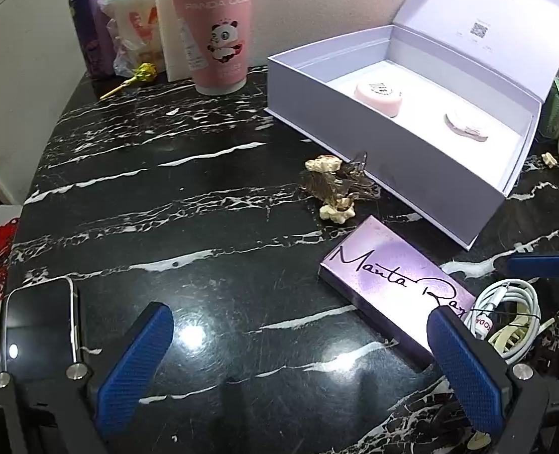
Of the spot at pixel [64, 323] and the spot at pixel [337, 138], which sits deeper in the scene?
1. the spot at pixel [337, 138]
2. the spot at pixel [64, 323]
1

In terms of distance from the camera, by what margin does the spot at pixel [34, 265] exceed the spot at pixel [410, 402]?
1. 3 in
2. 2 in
2

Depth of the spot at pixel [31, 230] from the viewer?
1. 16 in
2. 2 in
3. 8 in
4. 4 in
3

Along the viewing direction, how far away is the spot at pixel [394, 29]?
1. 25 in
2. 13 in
2

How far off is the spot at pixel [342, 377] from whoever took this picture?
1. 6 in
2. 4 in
1

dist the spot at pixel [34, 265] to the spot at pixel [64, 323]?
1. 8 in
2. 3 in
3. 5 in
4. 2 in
2

